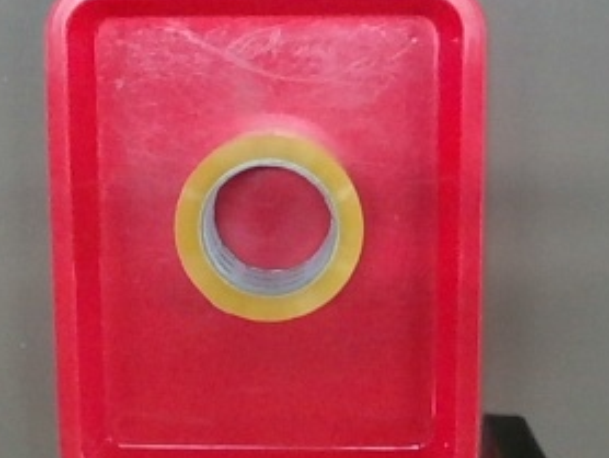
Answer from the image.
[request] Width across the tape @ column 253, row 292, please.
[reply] 0.110 meters
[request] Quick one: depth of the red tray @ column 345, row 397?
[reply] 0.562 meters
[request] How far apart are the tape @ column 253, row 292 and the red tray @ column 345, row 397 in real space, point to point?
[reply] 0.116 meters
